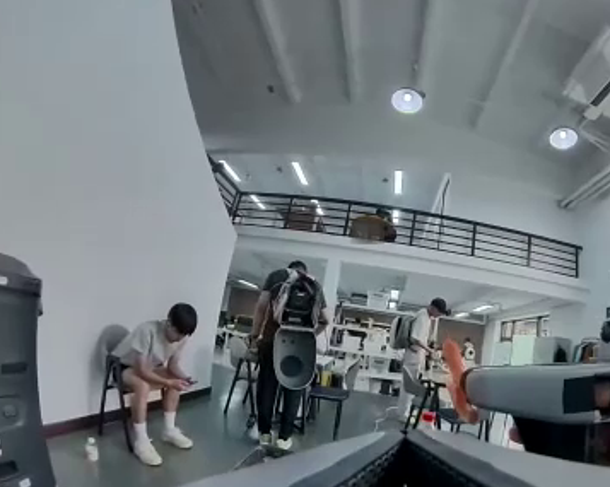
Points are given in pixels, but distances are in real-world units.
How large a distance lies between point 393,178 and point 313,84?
2971 millimetres

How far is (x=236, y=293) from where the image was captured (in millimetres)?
8812

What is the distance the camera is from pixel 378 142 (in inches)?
217.37

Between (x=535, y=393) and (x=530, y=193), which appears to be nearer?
(x=535, y=393)

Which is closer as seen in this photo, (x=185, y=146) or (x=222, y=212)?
(x=185, y=146)

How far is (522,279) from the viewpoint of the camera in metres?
3.587

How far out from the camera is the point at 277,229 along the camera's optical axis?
16.940ft

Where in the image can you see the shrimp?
[457,380]

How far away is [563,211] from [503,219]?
156.8cm

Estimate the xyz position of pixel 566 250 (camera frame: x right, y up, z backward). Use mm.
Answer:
(5266, 193, -3608)

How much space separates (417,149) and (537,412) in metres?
5.998

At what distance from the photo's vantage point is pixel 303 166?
24.588 feet

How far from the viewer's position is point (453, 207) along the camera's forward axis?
503.8 cm

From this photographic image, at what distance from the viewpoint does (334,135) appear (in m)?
5.858

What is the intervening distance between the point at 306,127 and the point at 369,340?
4.875 meters

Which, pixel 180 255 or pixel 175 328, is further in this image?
pixel 180 255

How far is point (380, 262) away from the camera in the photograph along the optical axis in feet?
14.678

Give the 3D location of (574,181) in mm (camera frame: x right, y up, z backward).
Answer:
(5619, 1821, -3755)
